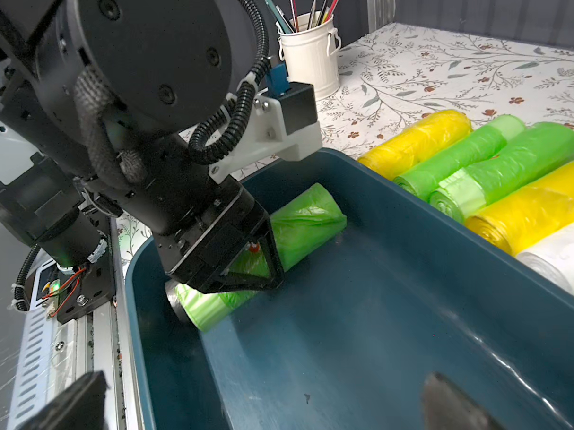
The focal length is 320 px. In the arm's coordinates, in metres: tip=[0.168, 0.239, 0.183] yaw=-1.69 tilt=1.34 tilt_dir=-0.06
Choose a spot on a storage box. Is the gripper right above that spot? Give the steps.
Storage box: at (391, 325)
Going straight down, the gripper lands: below the picture
Error right in the picture ≈ 0.065 m
Error up in the picture ≈ 0.106 m
Picture right, in the arm's axes = (cos(yaw), sin(yaw)) = (cos(-1.69), sin(-1.69)) = (-0.119, -0.993)
Picture up, in the arm's axes = (-sin(yaw), cos(yaw)) = (0.993, -0.119)
Move = error right × picture right + error up × picture up = 0.065 × (-0.119, -0.993) + 0.106 × (0.993, -0.119) = (0.098, -0.077) m
Target = tip + move = (0.168, 0.239) + (0.098, -0.077) = (0.266, 0.162) m
Distance to move = √(0.098² + (-0.077)²) = 0.125 m
Lined up (within 0.02 m)? 0.125 ≥ 0.02, so no
